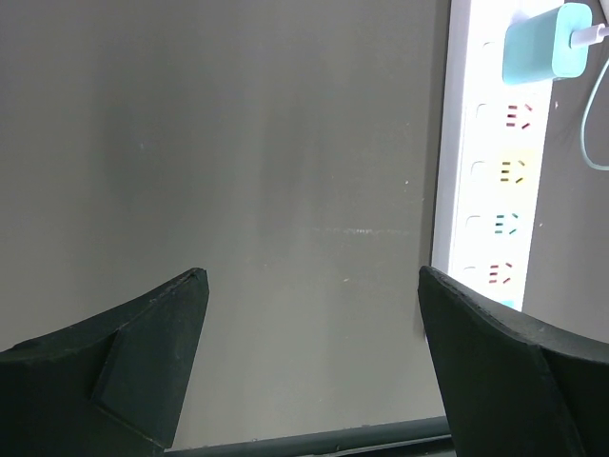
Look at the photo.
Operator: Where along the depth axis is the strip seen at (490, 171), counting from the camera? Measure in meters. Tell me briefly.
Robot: About 0.282 m from the camera.
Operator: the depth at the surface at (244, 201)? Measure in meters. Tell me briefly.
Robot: It's about 0.268 m away.
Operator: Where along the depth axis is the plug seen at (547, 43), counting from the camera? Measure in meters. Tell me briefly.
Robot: The depth is 0.230 m.
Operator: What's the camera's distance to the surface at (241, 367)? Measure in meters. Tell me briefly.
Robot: It's 0.294 m away.
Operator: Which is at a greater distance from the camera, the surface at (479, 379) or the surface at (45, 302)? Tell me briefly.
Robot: The surface at (45, 302) lies farther out.
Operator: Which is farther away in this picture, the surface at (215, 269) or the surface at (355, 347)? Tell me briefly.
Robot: It's the surface at (355, 347).
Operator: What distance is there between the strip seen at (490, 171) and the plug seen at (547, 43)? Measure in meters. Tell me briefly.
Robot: Best guess: 0.090 m.
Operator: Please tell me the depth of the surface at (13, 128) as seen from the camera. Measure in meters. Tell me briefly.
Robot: It's 0.224 m away.
